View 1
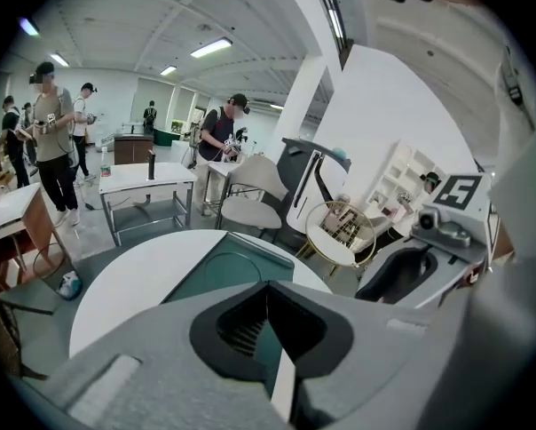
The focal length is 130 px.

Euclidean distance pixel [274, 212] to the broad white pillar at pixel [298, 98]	1.5 meters.
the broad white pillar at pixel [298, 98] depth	1.4 meters.
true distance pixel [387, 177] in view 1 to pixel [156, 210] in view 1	2.9 meters.
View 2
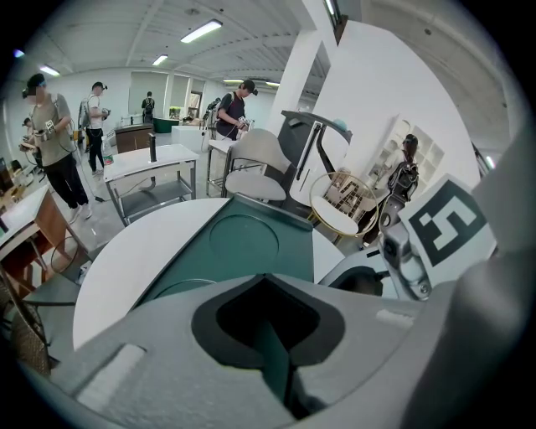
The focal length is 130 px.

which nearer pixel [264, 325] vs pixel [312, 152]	Pixel [264, 325].
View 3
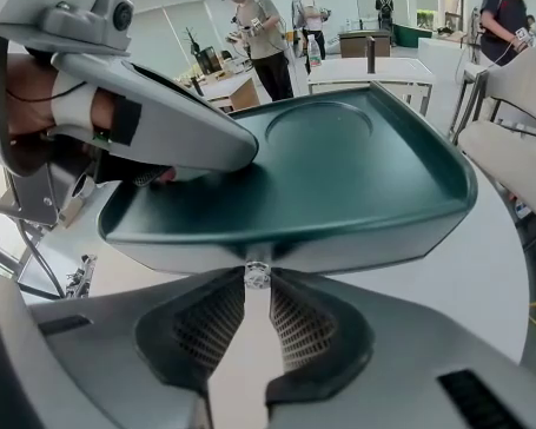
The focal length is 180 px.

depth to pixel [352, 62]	0.8 meters.
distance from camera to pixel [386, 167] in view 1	1.6 meters.
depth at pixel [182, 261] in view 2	0.1 meters.
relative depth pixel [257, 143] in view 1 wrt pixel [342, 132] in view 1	3.3 meters.
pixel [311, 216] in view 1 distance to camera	1.2 meters.
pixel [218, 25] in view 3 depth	3.4 meters.
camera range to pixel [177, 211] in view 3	0.1 meters.
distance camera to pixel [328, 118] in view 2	1.8 meters.
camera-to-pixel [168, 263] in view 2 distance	0.1 meters.
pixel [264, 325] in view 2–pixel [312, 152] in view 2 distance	1.2 meters.
